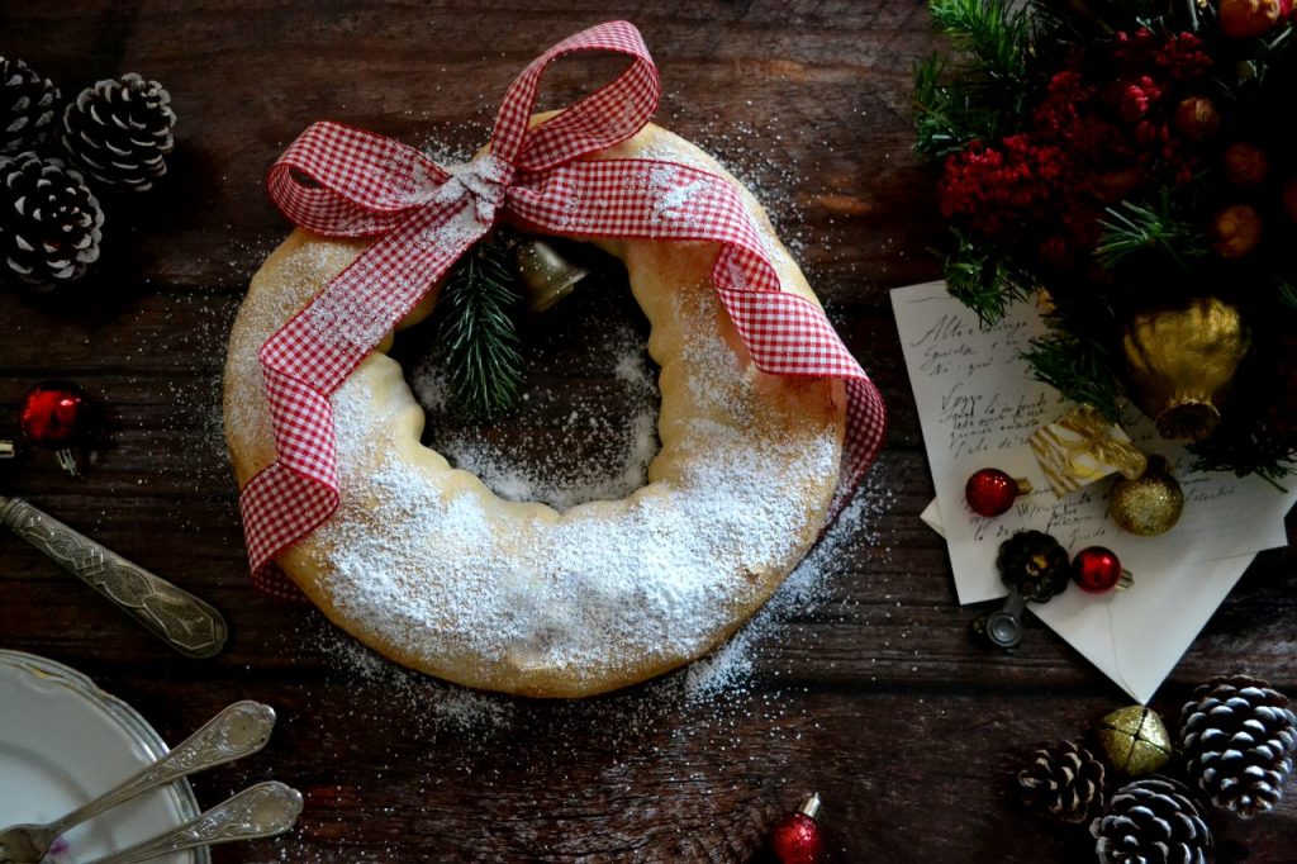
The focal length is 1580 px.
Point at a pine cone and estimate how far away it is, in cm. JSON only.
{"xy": [120, 131], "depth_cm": 74.6}
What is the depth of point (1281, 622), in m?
0.74
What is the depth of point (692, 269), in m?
0.71
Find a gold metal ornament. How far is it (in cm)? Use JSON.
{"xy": [1184, 365], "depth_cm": 65.4}
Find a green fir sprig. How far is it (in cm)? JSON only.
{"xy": [481, 330], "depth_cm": 72.0}
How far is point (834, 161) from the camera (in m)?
0.77
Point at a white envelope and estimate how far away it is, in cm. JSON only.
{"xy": [1132, 623], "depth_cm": 73.8}
